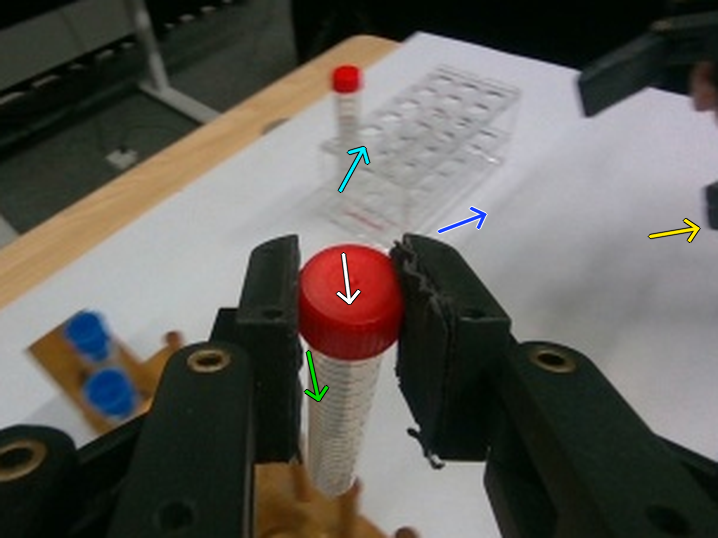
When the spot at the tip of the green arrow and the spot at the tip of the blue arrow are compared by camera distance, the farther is the spot at the tip of the blue arrow.
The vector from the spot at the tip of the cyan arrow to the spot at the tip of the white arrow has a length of twelve inches.
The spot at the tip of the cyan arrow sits fifteen inches from the camera.
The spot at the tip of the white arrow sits three inches from the camera.
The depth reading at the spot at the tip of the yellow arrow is sixteen inches.
